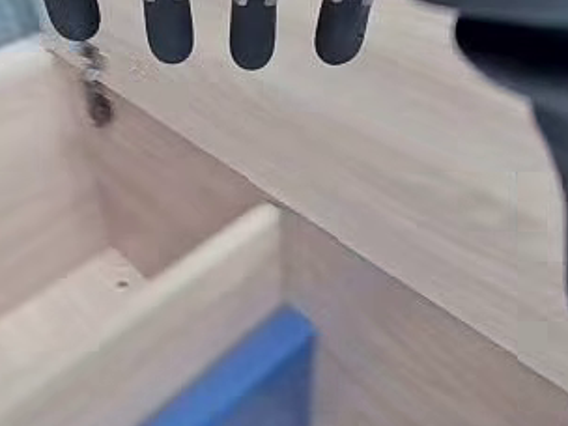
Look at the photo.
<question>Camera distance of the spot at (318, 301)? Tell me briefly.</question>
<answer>Roughly 48.9 cm from the viewpoint.</answer>
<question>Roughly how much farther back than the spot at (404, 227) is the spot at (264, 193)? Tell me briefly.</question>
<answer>8.2 cm, approximately.</answer>
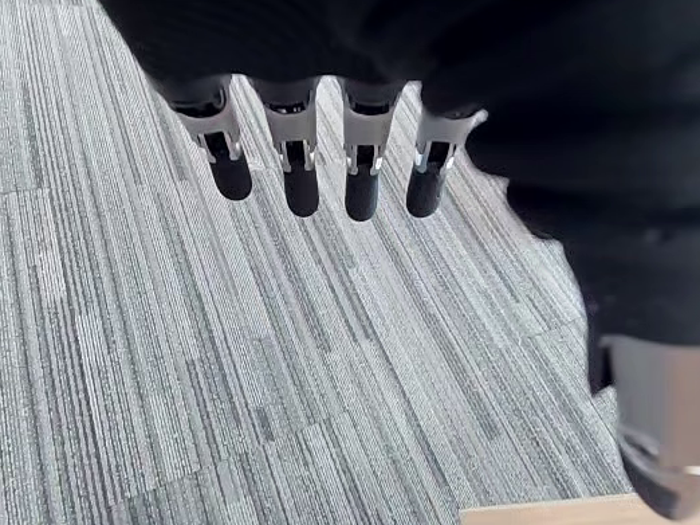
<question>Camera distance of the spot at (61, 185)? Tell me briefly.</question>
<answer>Roughly 63.3 cm from the viewpoint.</answer>
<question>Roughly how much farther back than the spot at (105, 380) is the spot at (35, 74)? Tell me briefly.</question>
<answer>21.8 cm, approximately.</answer>
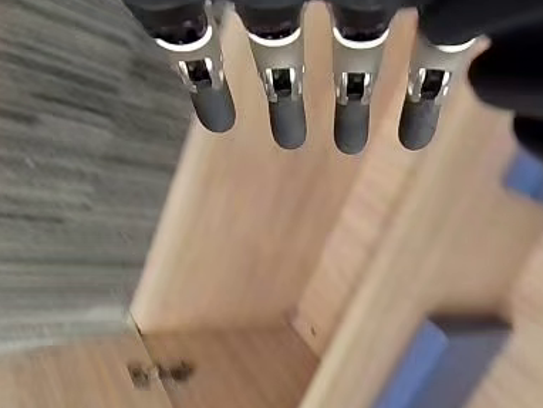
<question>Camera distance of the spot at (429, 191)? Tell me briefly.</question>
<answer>Roughly 39.1 cm from the viewpoint.</answer>
